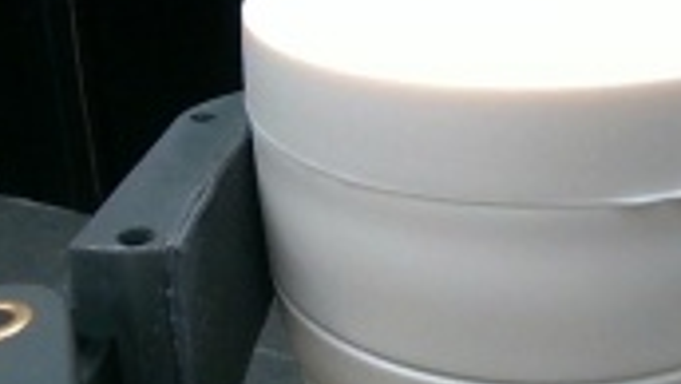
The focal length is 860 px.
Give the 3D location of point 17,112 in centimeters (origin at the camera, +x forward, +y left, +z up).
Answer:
(138.3, 48.9, 12.6)

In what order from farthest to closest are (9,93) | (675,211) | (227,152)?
(9,93), (227,152), (675,211)

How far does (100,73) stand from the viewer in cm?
139.4

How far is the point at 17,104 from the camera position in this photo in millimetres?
1380

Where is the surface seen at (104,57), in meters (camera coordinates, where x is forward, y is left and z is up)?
(1.377, 0.362, 0.213)

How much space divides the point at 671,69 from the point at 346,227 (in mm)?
30

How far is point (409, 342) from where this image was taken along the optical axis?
76 mm

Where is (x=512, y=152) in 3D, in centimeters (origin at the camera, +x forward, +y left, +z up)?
(6.5, -1.3, 0.3)

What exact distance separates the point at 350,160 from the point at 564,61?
1.9 cm

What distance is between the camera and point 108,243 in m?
0.08

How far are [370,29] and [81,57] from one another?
1341 mm

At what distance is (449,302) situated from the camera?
73 millimetres

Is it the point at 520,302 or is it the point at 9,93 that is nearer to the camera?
the point at 520,302

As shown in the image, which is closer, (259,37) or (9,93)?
(259,37)

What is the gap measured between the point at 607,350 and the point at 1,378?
0.153 ft

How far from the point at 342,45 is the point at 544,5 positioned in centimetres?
2.1

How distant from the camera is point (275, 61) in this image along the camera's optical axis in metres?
0.08

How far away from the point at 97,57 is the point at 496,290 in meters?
1.39

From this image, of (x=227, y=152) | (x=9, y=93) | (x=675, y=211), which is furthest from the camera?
(x=9, y=93)

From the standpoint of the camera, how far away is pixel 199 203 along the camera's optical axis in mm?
80

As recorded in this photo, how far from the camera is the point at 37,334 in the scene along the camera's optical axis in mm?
71

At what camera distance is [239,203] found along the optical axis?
0.293 feet

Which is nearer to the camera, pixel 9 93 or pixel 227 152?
pixel 227 152
